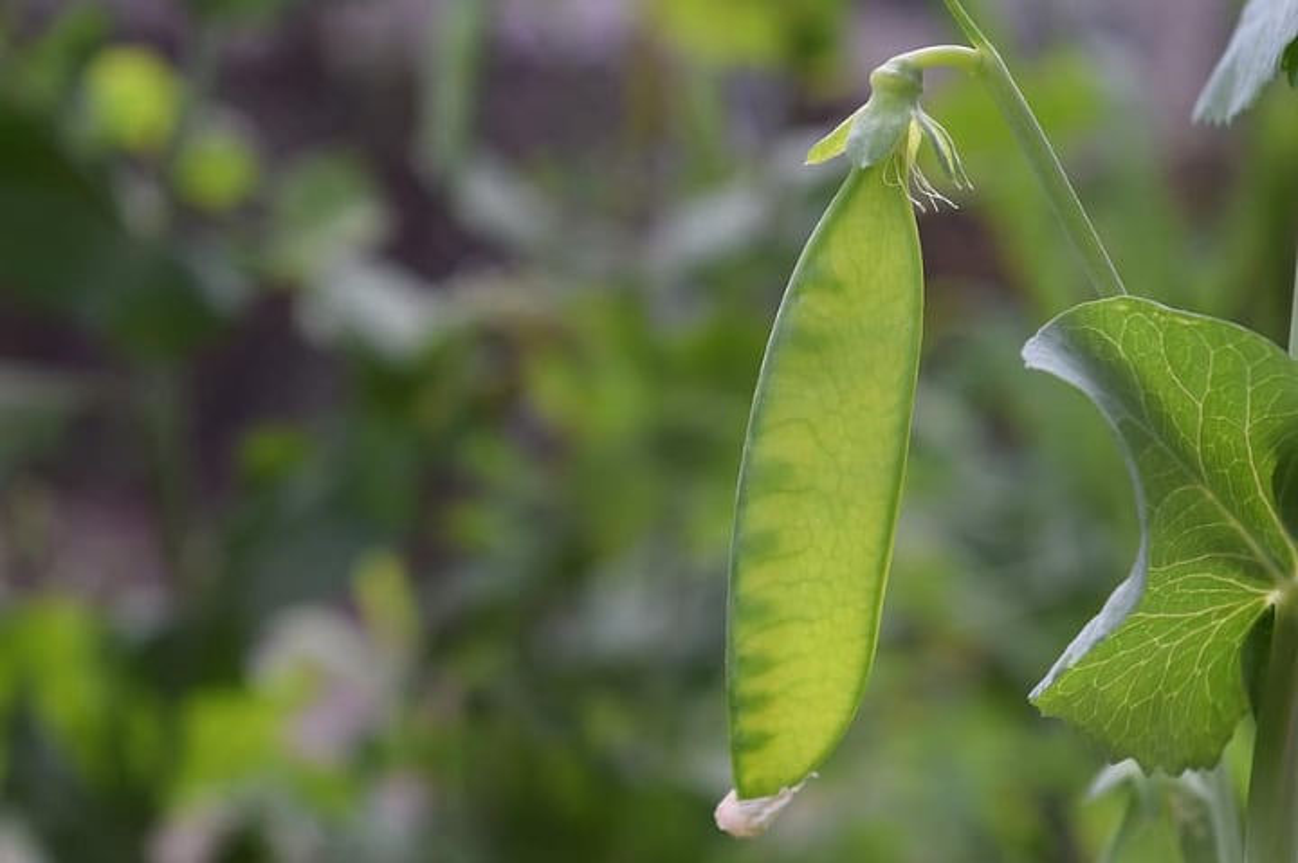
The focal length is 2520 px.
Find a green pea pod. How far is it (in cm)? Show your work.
Pixel: (821, 485)
Edges: (761, 826), (886, 161)
Size in the image = sqrt((886 - 761)**2 + (826 - 161)**2) = 677 px
True size ~ 6.6 cm
Depth = focal length * true size / size in the image = 2520 * 6.6 / 677 = 24.6 cm
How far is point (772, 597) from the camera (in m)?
0.247
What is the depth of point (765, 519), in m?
0.245
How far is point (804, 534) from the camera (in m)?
0.247
